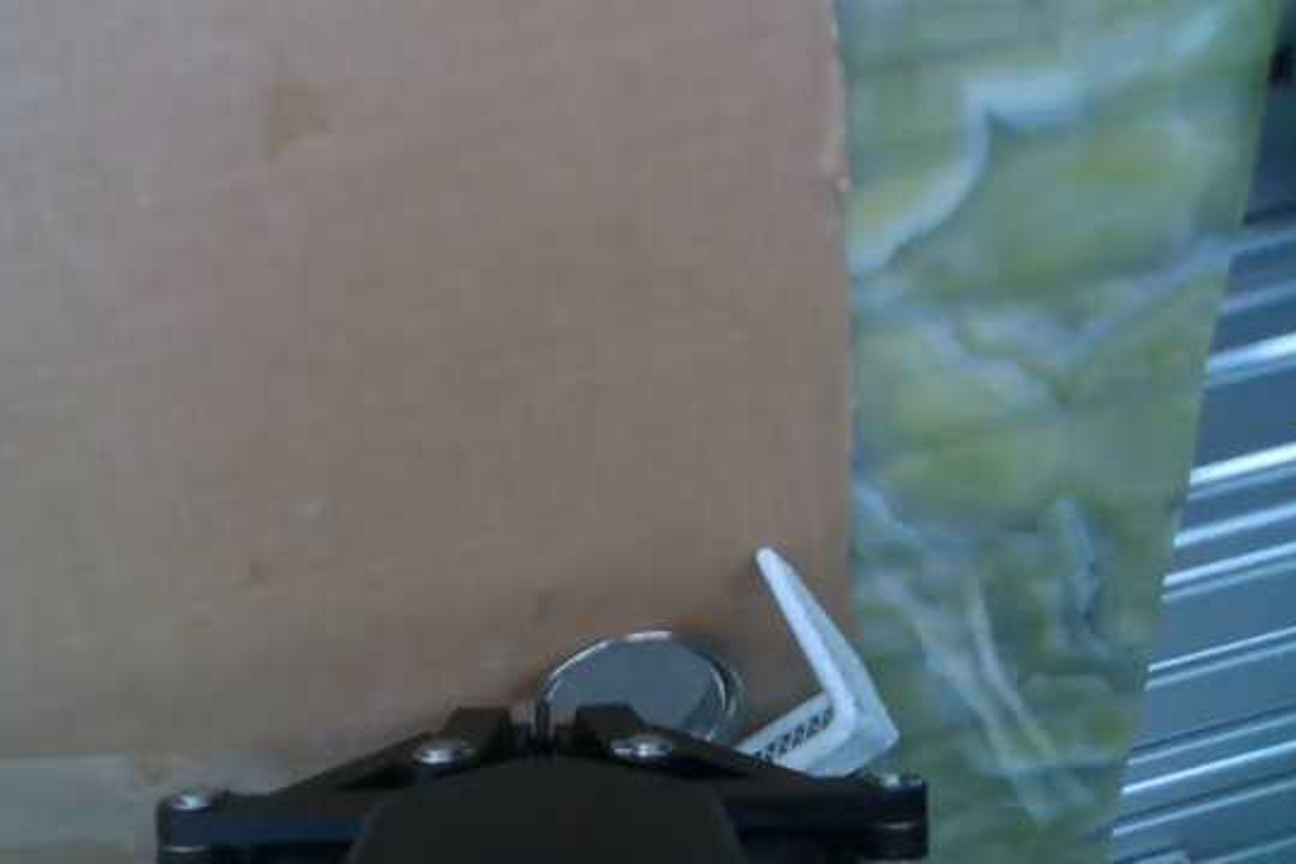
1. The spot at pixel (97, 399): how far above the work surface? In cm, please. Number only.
0.0
